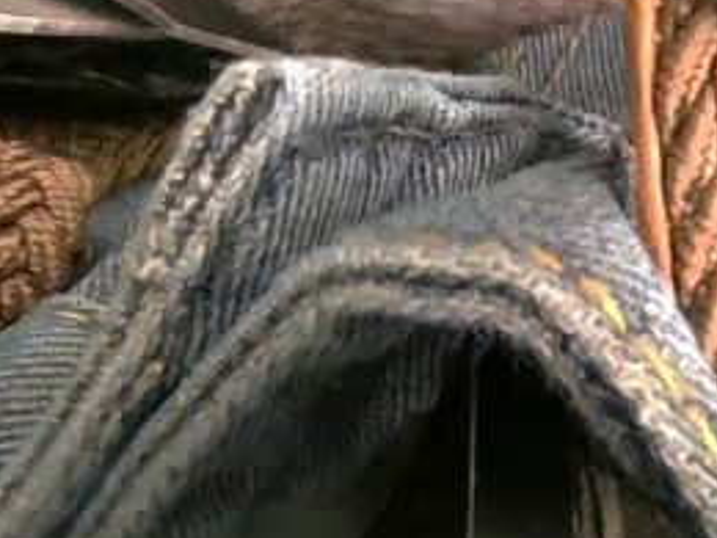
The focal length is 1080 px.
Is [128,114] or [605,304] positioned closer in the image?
[605,304]

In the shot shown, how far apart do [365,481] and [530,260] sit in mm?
24

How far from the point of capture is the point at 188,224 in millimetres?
73

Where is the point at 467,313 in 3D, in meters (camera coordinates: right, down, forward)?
(0.006, 0.003, 0.063)

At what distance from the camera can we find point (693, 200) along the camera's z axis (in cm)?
6.6

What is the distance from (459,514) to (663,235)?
0.021 meters

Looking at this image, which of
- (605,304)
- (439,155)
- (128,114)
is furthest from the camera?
(128,114)

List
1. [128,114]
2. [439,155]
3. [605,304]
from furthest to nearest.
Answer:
1. [128,114]
2. [439,155]
3. [605,304]

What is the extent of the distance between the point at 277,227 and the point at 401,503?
2.1 cm

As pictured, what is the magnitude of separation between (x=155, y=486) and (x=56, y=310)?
1.58 inches

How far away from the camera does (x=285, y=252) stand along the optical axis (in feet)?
0.242

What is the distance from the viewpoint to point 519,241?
0.212 feet

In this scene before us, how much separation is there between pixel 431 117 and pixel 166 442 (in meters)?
0.031

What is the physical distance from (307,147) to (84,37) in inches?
1.66

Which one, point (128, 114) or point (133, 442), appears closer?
point (133, 442)

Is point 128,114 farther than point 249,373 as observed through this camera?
Yes

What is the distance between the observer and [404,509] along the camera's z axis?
0.064 meters

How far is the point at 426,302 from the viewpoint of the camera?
64 millimetres

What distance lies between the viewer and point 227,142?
75mm

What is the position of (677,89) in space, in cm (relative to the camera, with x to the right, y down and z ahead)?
(2.0, -1.1, 6.7)

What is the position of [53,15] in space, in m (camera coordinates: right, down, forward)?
(-0.027, -0.023, 0.104)

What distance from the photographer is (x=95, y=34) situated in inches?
4.22

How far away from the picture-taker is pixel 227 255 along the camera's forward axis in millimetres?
73
